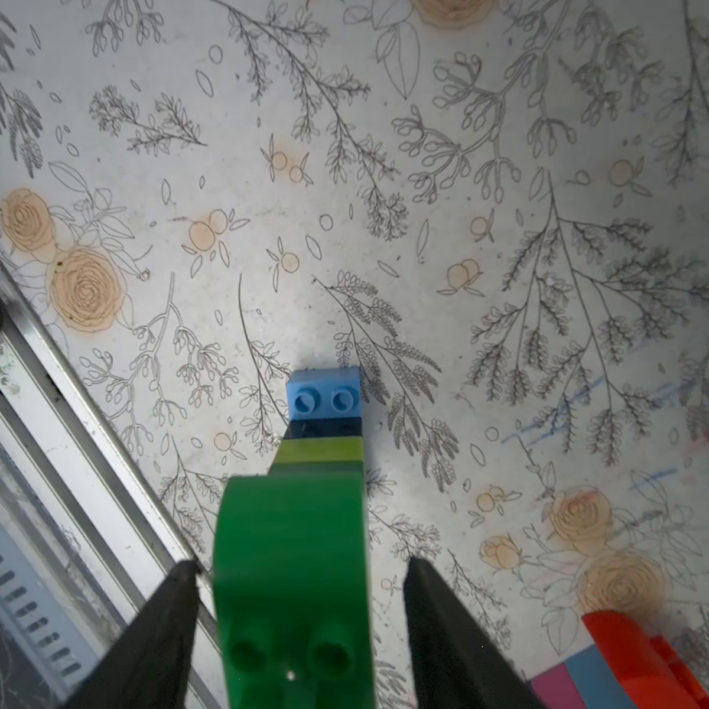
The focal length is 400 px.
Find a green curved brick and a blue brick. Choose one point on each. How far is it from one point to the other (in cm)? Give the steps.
Green curved brick: at (289, 547), depth: about 7.9 cm
Blue brick: at (325, 392), depth: about 16.6 cm
Gap across the image: about 2.4 cm
Depth gap = 16.6 - 7.9 = 8.7 cm
Total distance = sqrt(gap across the image^2 + depth gap^2) = sqrt(2.4^2 + 8.7^2) = 9.0 cm
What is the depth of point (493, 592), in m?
0.198
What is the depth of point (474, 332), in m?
0.175
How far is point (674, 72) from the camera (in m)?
0.148
